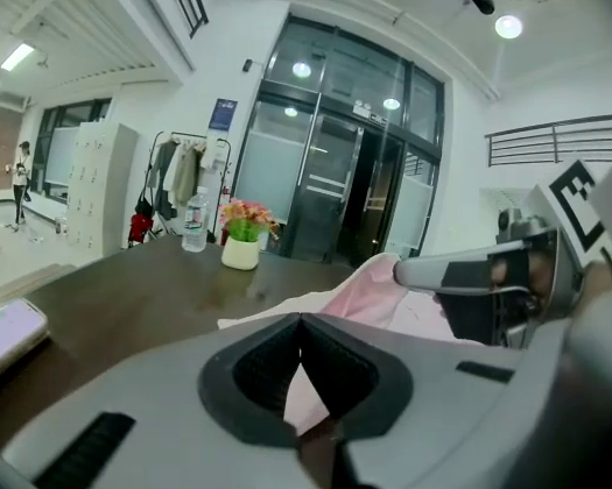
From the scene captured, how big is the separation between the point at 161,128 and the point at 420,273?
302.1cm

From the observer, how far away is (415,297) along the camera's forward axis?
0.521m

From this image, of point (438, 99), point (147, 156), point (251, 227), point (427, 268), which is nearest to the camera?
point (427, 268)

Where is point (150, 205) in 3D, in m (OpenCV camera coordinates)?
(-1.933, -0.447, 1.714)

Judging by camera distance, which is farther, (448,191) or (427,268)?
(448,191)

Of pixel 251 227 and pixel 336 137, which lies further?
pixel 336 137

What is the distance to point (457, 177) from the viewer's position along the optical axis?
2621mm

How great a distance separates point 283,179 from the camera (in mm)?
2484

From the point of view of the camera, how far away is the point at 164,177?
1549mm

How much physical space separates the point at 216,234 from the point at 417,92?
4517 millimetres

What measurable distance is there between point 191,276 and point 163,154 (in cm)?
201.0

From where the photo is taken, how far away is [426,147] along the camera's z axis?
2619 millimetres

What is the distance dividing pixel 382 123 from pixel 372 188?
1190 millimetres

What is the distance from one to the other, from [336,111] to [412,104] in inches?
65.72

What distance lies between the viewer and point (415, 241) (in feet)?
10.416

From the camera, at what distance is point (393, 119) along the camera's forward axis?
2.542m

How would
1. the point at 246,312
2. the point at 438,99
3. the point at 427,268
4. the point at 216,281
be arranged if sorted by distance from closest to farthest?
the point at 427,268 → the point at 246,312 → the point at 216,281 → the point at 438,99

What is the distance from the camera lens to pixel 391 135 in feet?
8.155

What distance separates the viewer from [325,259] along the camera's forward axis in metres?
2.873

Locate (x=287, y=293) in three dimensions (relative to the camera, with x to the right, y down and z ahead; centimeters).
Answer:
(-4.3, 11.8, 41.1)

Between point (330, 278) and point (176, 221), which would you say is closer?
point (330, 278)

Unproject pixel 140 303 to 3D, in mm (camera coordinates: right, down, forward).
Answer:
(-265, 103, 216)

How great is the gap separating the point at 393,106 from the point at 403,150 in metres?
0.905
